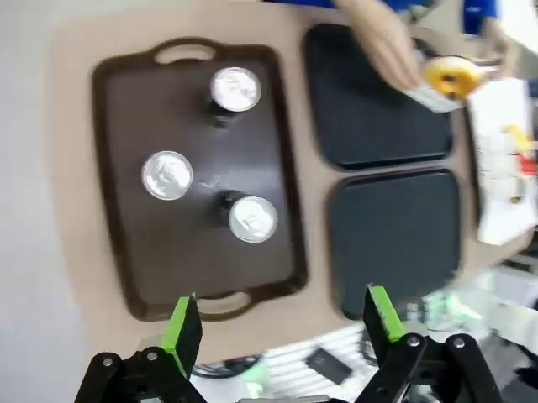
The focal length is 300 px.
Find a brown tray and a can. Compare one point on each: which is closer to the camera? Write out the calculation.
Brown tray: pixel (176, 248), depth ≈ 43.8 cm
Can: pixel (166, 171), depth ≈ 31.2 cm
Compare the depths: 31.2 < 43.8
Answer: can
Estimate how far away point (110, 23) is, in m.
0.38
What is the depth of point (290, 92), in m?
0.47
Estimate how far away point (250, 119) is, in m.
0.45
